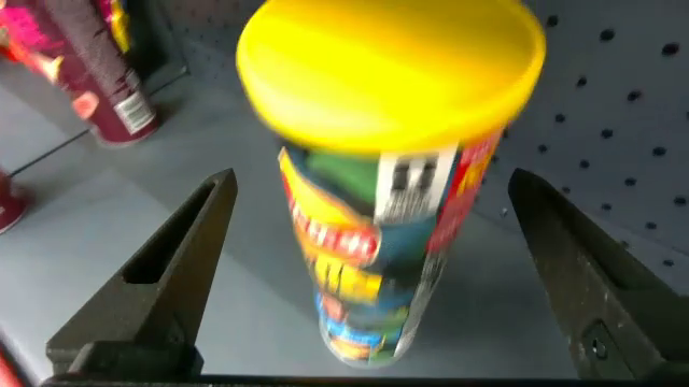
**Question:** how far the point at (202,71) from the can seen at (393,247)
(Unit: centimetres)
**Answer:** About 38.7 cm.

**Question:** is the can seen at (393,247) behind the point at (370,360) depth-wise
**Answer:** no

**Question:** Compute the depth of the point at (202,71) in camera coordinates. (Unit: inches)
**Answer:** 15.9 in, roughly.

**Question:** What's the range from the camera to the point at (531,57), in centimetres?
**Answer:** It's roughly 6.9 cm from the lens.

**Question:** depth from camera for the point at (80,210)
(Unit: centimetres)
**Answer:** Looks like 30.0 cm.

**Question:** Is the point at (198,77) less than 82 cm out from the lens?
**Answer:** yes

